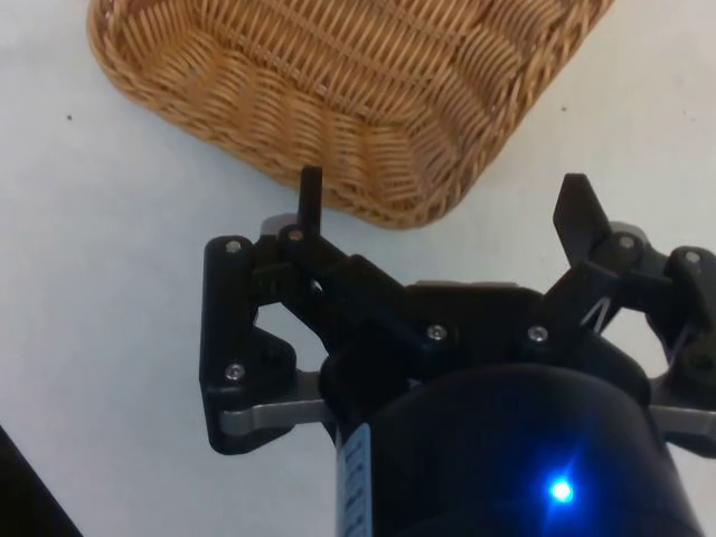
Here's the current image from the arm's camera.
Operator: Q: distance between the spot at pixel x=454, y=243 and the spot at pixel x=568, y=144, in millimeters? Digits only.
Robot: 89
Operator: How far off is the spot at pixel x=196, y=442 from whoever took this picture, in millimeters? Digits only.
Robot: 532
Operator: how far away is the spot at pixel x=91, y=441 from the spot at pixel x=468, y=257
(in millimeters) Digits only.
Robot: 328
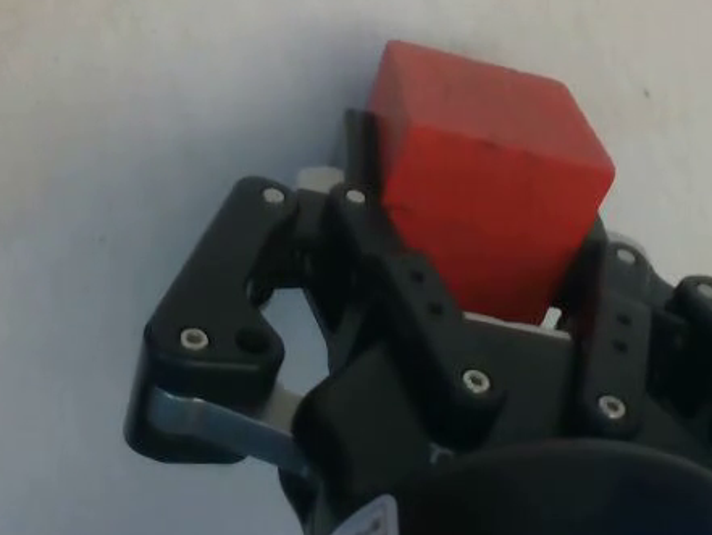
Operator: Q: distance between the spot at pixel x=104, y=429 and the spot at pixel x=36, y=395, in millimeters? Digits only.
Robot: 29
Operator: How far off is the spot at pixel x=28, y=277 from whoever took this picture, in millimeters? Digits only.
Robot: 313
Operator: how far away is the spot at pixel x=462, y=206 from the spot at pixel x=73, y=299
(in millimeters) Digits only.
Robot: 170
